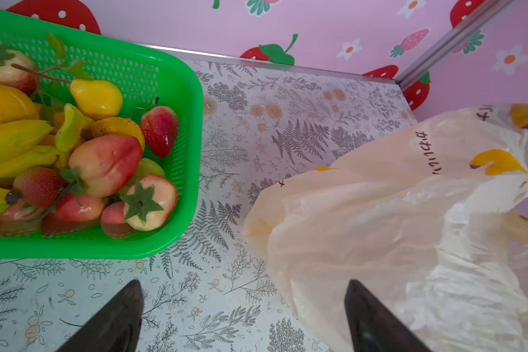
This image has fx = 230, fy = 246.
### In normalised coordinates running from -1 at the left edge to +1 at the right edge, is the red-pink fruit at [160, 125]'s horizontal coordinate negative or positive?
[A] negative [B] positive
A

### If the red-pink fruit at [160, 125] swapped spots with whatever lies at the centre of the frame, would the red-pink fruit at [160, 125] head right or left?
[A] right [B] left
A

